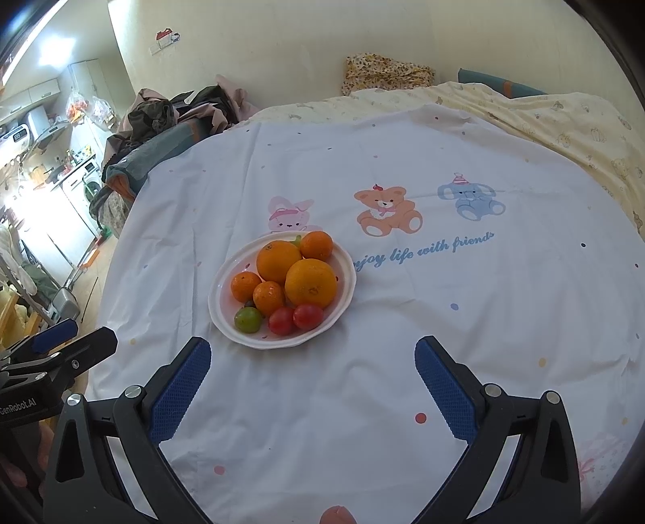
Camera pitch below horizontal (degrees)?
46
